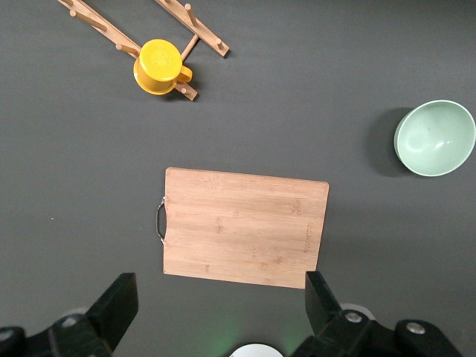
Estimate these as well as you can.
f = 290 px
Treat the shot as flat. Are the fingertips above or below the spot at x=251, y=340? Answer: above
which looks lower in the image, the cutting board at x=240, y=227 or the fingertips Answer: the fingertips
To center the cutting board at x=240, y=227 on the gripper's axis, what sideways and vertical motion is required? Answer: 1.0 cm to the right, 7.1 cm down
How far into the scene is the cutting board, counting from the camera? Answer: 60.1 cm
